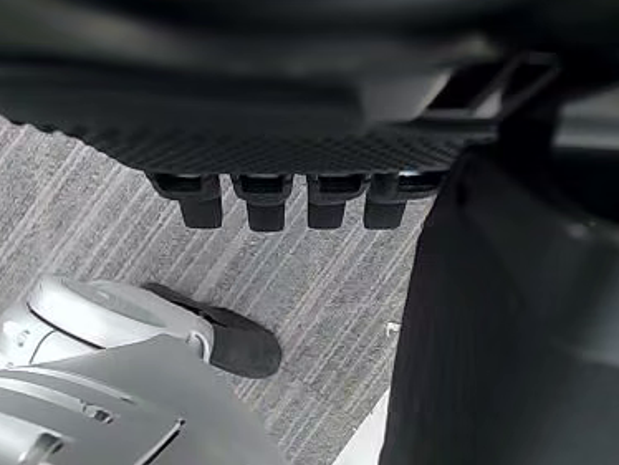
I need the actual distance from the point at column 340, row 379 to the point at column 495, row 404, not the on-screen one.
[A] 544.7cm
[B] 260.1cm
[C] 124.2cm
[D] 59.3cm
[D] 59.3cm
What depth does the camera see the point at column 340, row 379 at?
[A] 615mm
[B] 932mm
[A] 615mm
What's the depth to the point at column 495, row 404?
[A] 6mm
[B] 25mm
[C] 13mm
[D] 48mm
[D] 48mm
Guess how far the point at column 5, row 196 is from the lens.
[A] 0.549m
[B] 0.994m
[A] 0.549m
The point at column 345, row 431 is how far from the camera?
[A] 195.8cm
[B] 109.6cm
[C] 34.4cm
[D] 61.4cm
[D] 61.4cm
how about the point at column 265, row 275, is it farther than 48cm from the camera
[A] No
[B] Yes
[B] Yes
